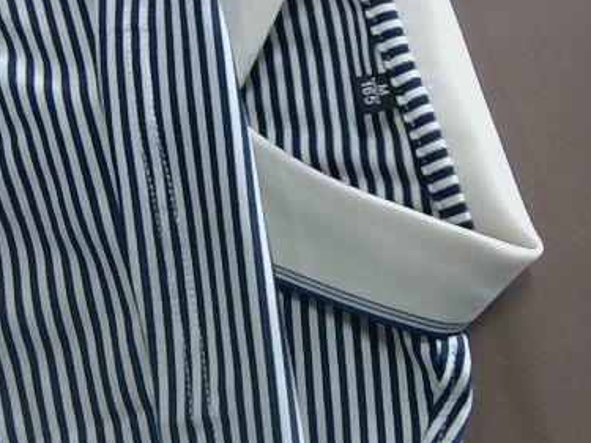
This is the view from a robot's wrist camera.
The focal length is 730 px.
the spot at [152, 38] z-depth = 27.4cm.
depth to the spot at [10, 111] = 28.1cm.
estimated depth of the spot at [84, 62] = 28.6cm.
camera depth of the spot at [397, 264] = 25.1cm.
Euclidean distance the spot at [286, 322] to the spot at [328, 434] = 4.2cm.
